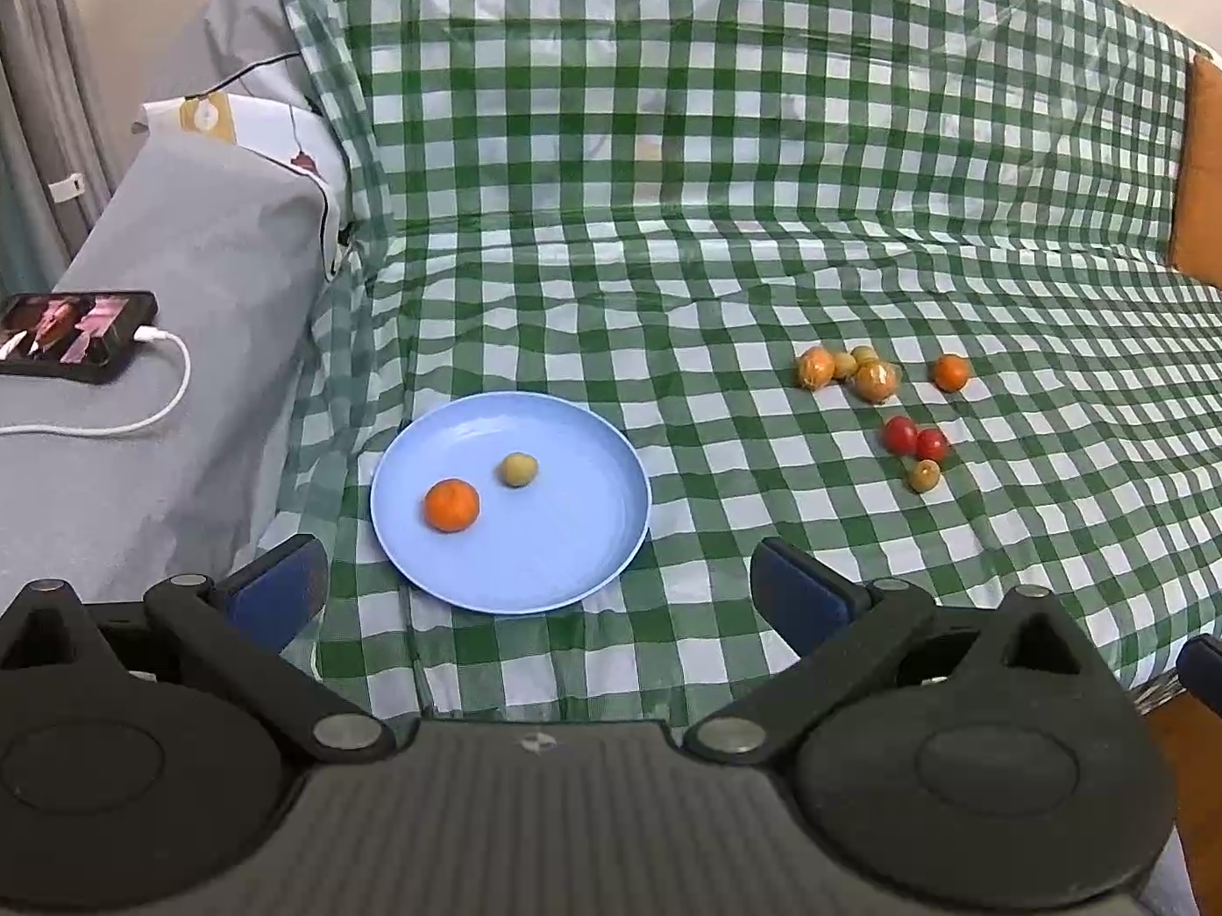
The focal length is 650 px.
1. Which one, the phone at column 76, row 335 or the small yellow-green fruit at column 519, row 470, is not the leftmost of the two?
the small yellow-green fruit
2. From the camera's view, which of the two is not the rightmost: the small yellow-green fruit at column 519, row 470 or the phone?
the phone
